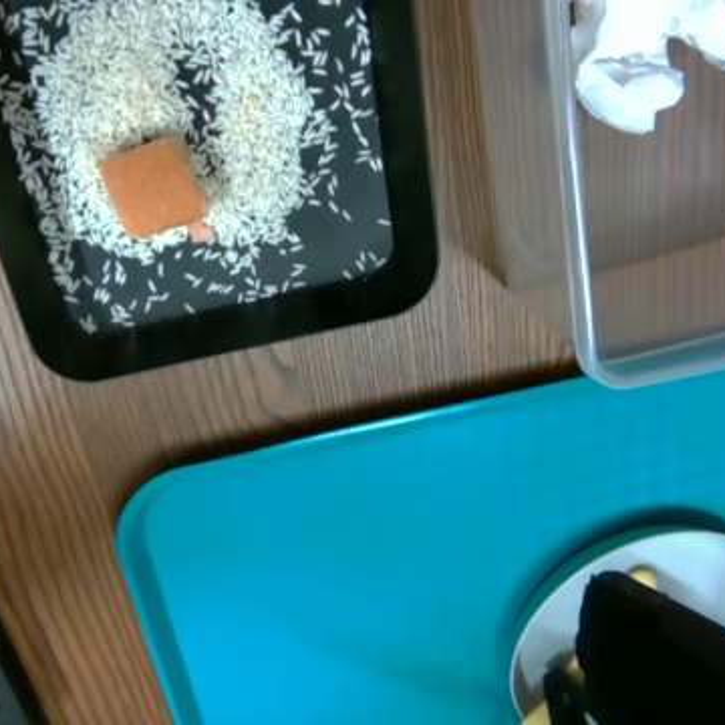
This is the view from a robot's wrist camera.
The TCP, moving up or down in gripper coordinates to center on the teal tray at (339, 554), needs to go 20.3 cm down.
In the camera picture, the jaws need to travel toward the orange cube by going up.
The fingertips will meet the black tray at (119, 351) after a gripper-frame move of 7.6 cm left, 6.5 cm down and 22.4 cm forward.
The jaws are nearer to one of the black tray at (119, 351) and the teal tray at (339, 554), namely the black tray.
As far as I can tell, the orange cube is 28.1 cm from the camera.
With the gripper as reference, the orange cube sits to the left.
